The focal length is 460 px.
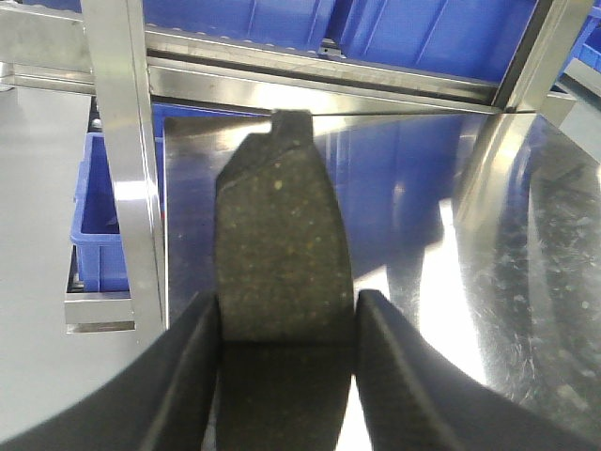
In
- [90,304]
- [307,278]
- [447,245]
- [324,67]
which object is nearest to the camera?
[307,278]

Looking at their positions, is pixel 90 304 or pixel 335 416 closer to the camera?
pixel 335 416

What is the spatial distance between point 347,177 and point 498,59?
16.62 inches

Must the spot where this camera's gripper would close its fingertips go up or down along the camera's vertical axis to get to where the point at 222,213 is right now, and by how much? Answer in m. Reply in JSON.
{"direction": "up", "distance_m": 0.028}

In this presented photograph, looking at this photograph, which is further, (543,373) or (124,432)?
(543,373)

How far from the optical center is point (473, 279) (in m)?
0.45

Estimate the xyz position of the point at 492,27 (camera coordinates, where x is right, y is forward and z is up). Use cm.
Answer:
(33.4, 76.0, 29.0)

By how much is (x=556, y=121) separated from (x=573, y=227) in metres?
0.41

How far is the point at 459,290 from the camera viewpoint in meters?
0.44

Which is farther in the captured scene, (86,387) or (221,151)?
(86,387)

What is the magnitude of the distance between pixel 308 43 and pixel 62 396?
1000 mm

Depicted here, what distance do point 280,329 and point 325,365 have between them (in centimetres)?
1.5

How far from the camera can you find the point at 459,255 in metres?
0.48

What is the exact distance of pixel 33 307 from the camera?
130.3cm

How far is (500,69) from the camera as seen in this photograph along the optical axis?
0.80 metres

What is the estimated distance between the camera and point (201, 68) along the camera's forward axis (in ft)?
2.02

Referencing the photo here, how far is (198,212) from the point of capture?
0.49m

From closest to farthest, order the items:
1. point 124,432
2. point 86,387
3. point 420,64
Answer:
point 124,432 < point 420,64 < point 86,387

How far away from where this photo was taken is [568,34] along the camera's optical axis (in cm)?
69.2

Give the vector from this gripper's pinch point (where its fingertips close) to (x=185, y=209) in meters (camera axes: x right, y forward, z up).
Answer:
(-0.109, 0.367, 0.026)

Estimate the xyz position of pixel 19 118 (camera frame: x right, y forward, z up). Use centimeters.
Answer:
(-116.1, 201.6, 37.3)

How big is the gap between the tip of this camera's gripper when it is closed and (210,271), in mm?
314

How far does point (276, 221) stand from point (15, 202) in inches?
70.17

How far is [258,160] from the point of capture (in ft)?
0.36

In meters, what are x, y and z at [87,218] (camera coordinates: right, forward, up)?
(-0.381, 0.886, -0.025)

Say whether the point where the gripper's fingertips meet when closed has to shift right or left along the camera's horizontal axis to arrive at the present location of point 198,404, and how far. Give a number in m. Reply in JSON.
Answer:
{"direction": "left", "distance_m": 0.018}

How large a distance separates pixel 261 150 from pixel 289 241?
0.02 m
